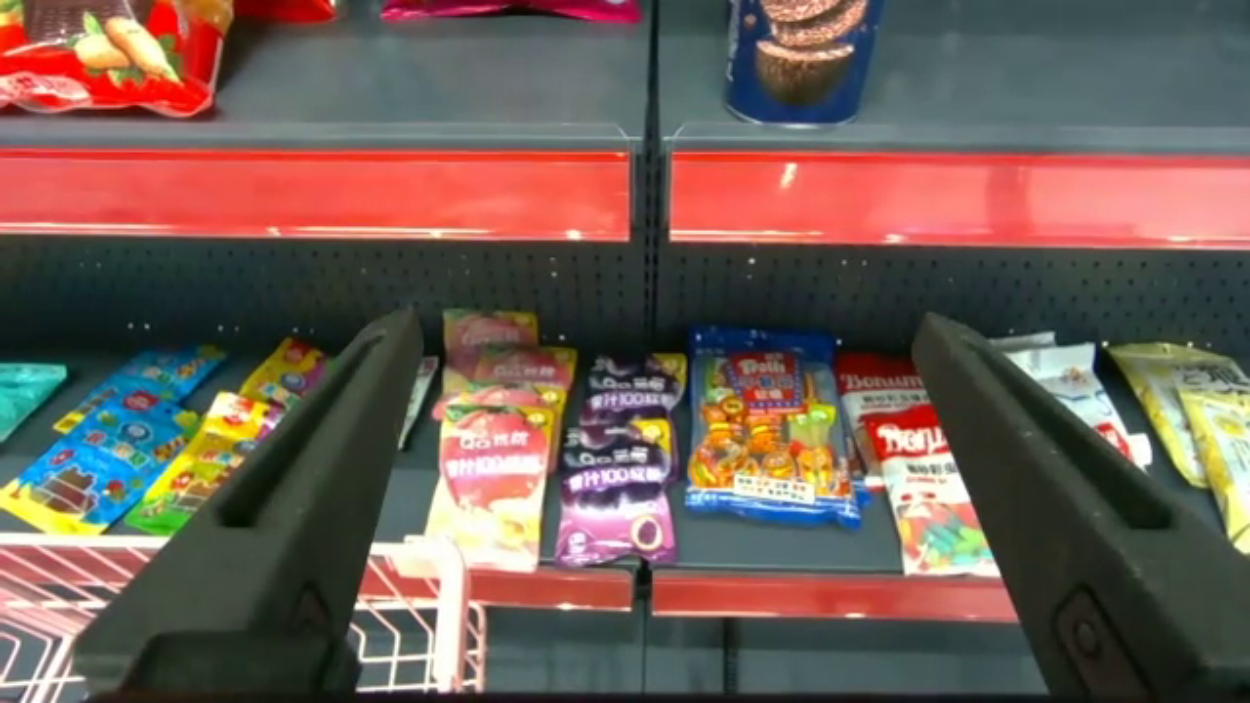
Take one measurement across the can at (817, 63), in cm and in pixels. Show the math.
True size ≈ 6.0 cm
Edge pixels: (729, 63), (868, 63)
Size in the image = 868 - 729 = 139 px
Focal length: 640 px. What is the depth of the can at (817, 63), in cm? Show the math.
Distance = focal length × true size / size in the image = 640 × 6.0 / 139 = 27.6 cm
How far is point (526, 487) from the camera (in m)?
0.605
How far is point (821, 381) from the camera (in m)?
0.677
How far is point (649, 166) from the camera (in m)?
0.293
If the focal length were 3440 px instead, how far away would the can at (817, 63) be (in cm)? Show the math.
Distance = focal length × true size / size in the image = 3440 × 6.0 / 139 = 148.5 cm
